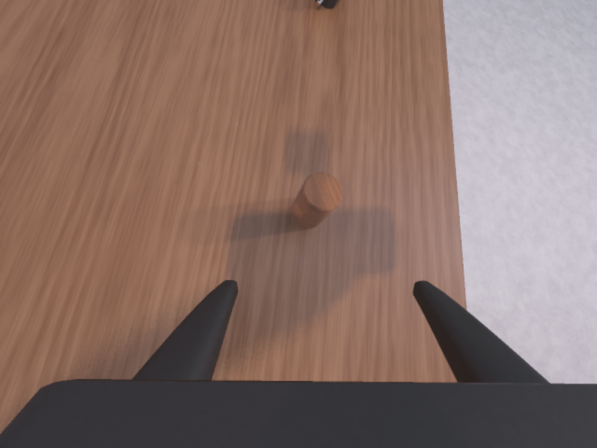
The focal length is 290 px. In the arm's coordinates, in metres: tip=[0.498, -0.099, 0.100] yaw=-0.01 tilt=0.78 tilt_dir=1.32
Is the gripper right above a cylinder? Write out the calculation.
Cylinder: pixel (316, 200)
Spot straight below the gripper: (280, 300)
Error right in the picture ≈ 0.018 m
Error up in the picture ≈ 0.071 m
Picture right, in the arm's axes = (cos(yaw), sin(yaw)) = (cos(-0.01), sin(-0.01)) = (1.000, -0.010)
Picture up, in the arm's axes = (-sin(yaw), cos(yaw)) = (0.010, 1.000)
Move = error right · picture right + error up · picture up = 0.018 · (1.000, -0.010) + 0.071 · (0.010, 1.000) = (0.019, 0.071) m
Goal = tip + move = (0.498, -0.099) + (0.019, 0.071) = (0.517, -0.028) m
Length of the move = √(0.019² + 0.071²) = 0.073 m
Lined up (within 0.02 m)? 0.073 ≥ 0.02, so no
